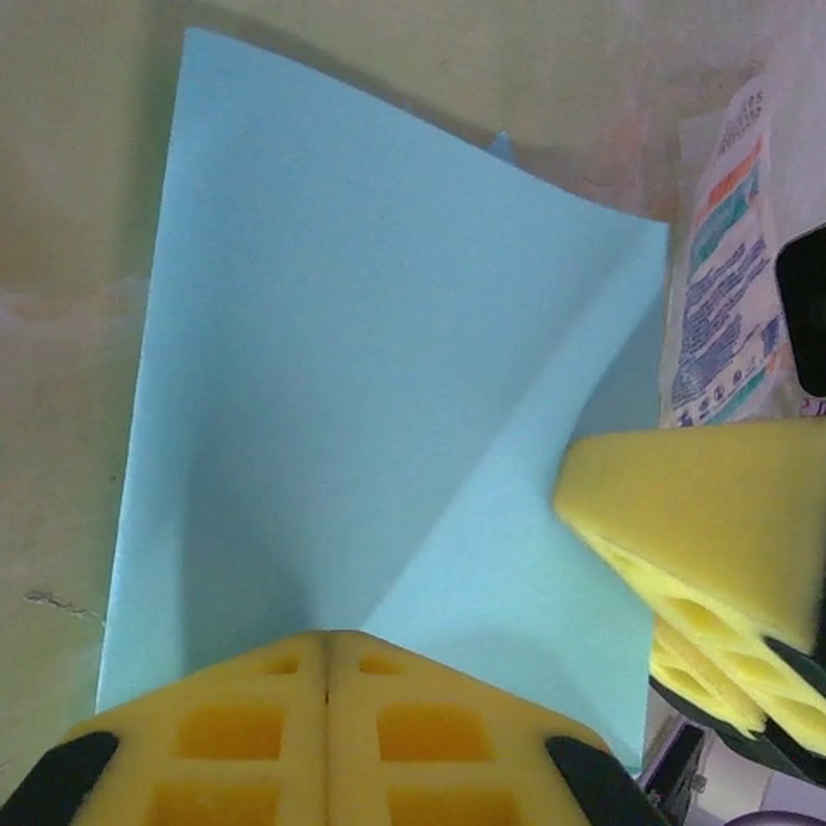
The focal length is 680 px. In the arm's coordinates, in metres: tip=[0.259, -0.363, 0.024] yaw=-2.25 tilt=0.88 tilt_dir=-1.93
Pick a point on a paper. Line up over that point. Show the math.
Paper: pixel (391, 319)
Spot straight below the gripper: (309, 614)
Offset right in the picture: about 0.018 m
Offset up in the picture: about 0.041 m
Picture right, in the arm's axes = (cos(yaw), sin(yaw)) = (cos(-2.25), sin(-2.25)) = (-0.628, -0.778)
Picture up, in the arm's axes = (-sin(yaw), cos(yaw)) = (0.778, -0.628)
Move = offset right * picture right + offset up * picture up = 0.018 * (-0.628, -0.778) + 0.041 * (0.778, -0.628) = (0.021, -0.040) m
New position = tip + move = (0.259, -0.363) + (0.021, -0.040) = (0.280, -0.403) m
Distance to move = sqrt(0.021^2 + (-0.040)^2) = 0.045 m
Lined up already (within 0.02 m)? 0.045 >= 0.02, so no
